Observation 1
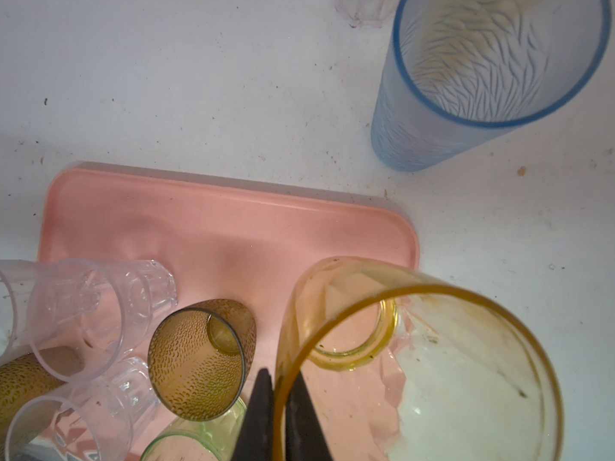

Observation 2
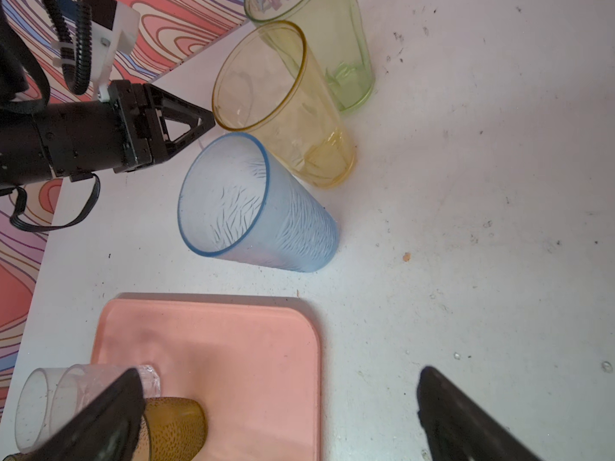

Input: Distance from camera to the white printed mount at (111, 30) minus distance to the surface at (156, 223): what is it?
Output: -8.3 in
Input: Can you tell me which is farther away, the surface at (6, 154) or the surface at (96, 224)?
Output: the surface at (96, 224)
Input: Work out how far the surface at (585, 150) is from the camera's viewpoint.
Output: 8.9 in
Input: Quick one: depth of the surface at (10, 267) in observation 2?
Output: 23.6 in
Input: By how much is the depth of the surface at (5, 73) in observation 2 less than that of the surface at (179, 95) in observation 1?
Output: 4.6 in
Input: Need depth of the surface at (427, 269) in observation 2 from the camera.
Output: 9.9 in
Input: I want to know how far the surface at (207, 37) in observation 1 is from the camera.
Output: 11.1 in
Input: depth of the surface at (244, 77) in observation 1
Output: 11.0 in
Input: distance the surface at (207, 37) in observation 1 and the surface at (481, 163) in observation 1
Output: 11.3 in
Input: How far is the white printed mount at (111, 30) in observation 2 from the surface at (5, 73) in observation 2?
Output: 3.7 in
